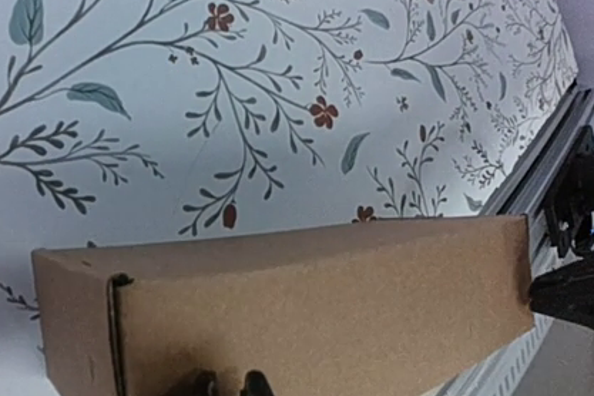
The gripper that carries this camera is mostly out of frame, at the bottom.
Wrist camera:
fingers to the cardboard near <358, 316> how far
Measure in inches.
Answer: 1.7 inches.
